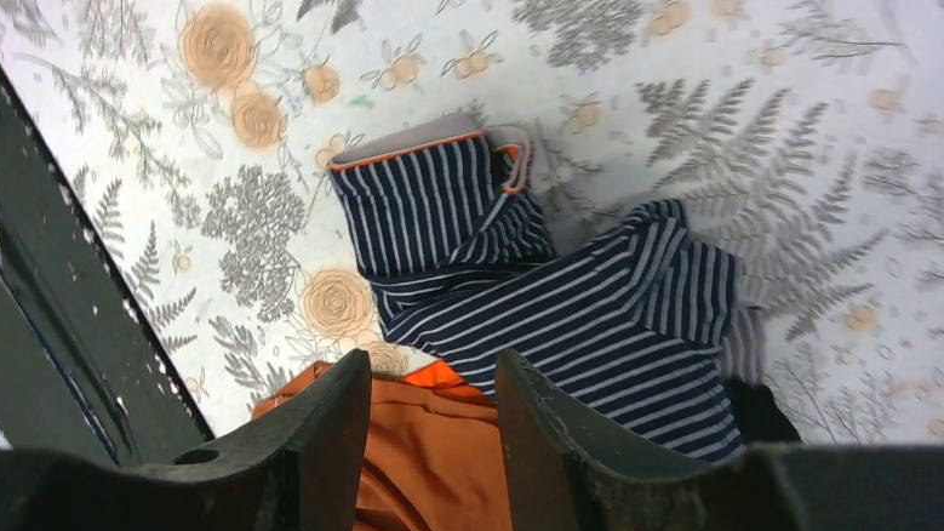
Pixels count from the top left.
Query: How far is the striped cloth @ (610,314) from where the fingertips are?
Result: 10.5cm
